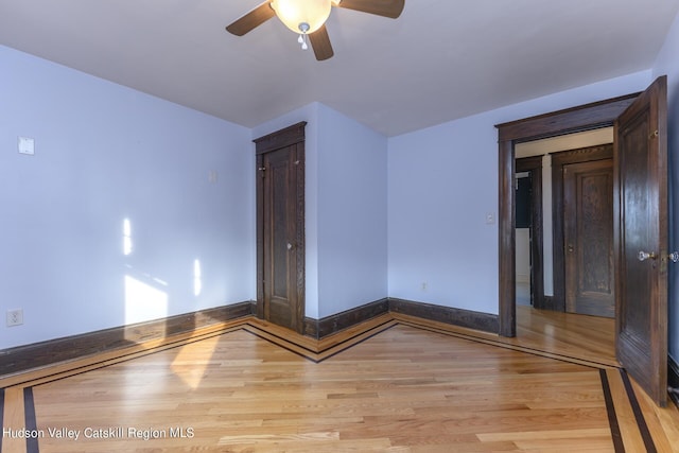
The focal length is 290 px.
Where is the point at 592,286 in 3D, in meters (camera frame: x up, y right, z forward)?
(-0.79, 3.30, 3.80)

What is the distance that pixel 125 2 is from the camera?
5.65 ft

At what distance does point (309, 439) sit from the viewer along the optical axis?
1.54m

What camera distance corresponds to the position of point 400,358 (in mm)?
2525

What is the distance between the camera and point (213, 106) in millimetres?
3139

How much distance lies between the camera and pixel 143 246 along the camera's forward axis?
2838 millimetres

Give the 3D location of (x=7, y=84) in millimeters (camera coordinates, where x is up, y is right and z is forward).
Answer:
(1061, -2474, 2176)

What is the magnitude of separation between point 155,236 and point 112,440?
1854 mm

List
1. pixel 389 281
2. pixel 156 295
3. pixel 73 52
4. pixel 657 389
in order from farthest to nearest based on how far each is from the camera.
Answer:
1. pixel 389 281
2. pixel 156 295
3. pixel 73 52
4. pixel 657 389

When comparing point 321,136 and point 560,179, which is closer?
point 321,136

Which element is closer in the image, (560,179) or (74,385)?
(74,385)

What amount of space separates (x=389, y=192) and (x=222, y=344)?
271 centimetres

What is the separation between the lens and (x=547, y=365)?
237cm

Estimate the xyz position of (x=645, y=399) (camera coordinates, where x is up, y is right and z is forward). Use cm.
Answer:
(-112, 198, 188)

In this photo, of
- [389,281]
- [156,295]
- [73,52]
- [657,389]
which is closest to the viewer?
[657,389]

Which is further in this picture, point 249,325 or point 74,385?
point 249,325

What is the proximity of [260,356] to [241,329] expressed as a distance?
827 mm

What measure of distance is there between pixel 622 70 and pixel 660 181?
1.25 m

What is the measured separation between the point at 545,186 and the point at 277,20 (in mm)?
4080

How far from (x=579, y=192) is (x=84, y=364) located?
5.71 meters

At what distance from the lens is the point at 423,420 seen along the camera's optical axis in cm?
169

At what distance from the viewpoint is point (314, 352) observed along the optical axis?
104 inches

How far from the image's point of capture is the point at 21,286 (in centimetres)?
222
